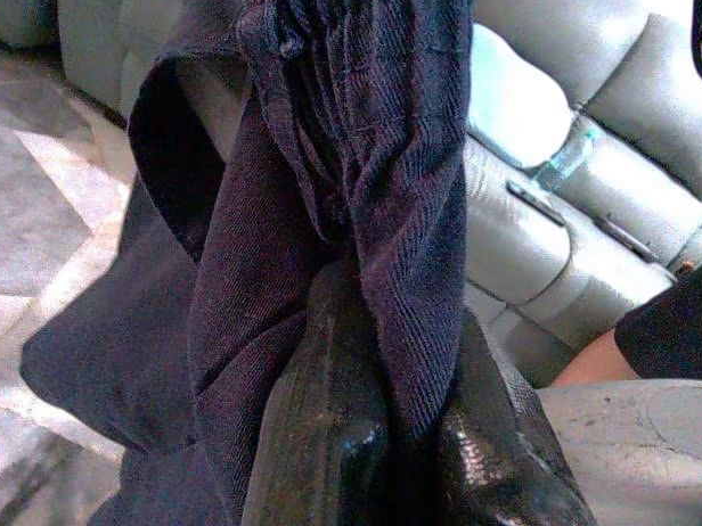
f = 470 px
Q1. Of pixel (651, 461) and pixel (283, 84), which one is farther from the camera?
A1. pixel (651, 461)

Q2. Estimate how far pixel (650, 516) lies from pixel (460, 257) in the physical scene. I need it in centimetres. Don't use digits.
A2. twenty-four centimetres

Q3. What's the camera depth reading for pixel (650, 516)? I need it in centimetres. Don't use digits.
A3. twenty-two centimetres

Q4. What's the as-the-crow-flies distance from pixel (528, 454) to pixel (50, 108)? I need it in centimetres. Don't use digits.
A4. one hundred twenty-nine centimetres

Q5. From this vantage point, how far off is pixel (50, 108)? I need it in centimetres. Don't use digits.
A5. one hundred six centimetres

Q6. In this picture, how far from the camera is pixel (460, 257)? I need it in centimetres. Don't use digits.
A6. six centimetres

Q7. Quick one: depth of pixel (528, 454)? I need it in centimetres. Don't use digits.
A7. five centimetres

Q8. Given 3 centimetres, is pixel (380, 121) nearer the camera than that?
A8. no

